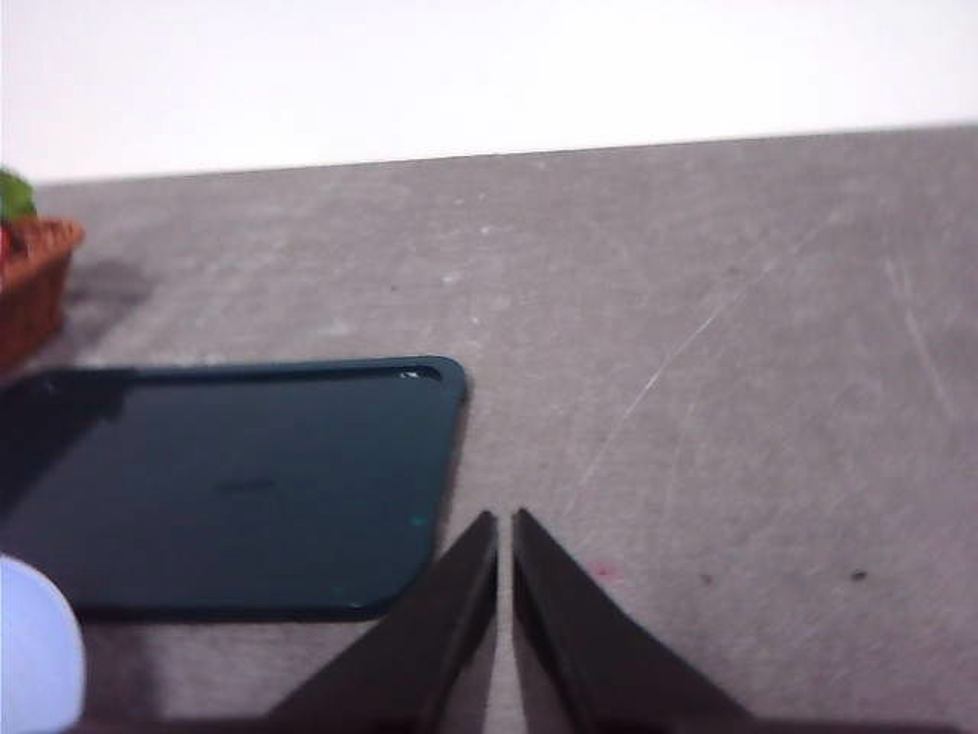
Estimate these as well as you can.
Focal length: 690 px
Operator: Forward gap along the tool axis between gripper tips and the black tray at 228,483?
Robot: 17.2 cm in the pointing direction.
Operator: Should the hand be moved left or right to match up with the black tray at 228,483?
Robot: Left, as far as I can tell.
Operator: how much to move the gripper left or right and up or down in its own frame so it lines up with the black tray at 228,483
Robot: It's 12.6 cm left and 9.4 cm down in the gripper's frame.
